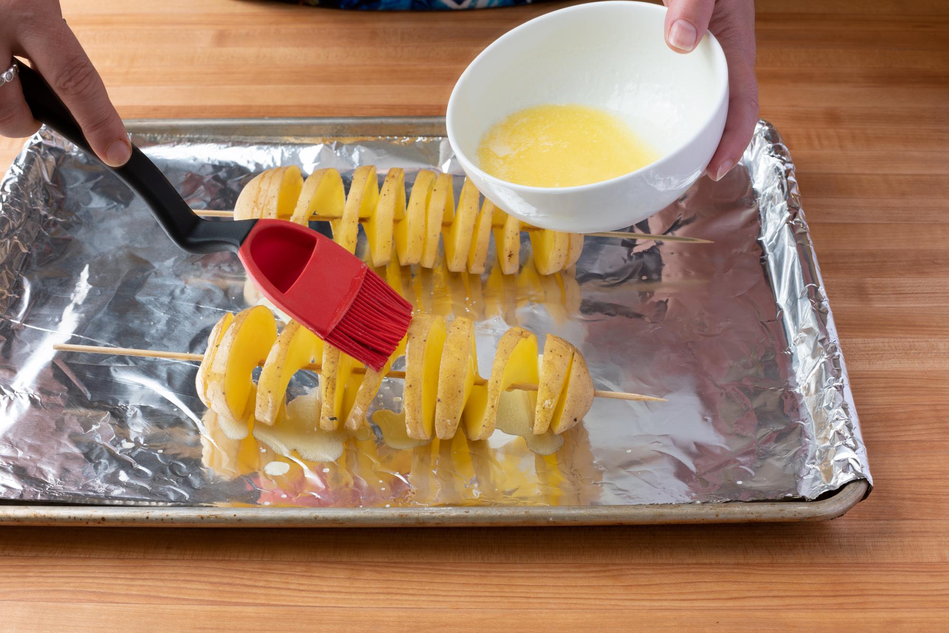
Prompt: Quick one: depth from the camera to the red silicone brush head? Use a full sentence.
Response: The range from the camera to the red silicone brush head is 49.0 cm.

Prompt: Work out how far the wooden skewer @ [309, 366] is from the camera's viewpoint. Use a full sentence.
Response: Seen from the camera, the wooden skewer @ [309, 366] lies at a depth of 52.4 cm.

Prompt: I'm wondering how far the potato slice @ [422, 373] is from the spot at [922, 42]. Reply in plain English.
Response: Straight-line distance, the spot at [922, 42] to the potato slice @ [422, 373]: 43.9 cm.

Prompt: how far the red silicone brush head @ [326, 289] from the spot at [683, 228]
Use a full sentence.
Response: The actual distance between the red silicone brush head @ [326, 289] and the spot at [683, 228] is close to 22.3 cm.

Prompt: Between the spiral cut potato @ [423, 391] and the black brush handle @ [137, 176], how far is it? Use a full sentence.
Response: The vector from the black brush handle @ [137, 176] to the spiral cut potato @ [423, 391] has a length of 16.6 cm.

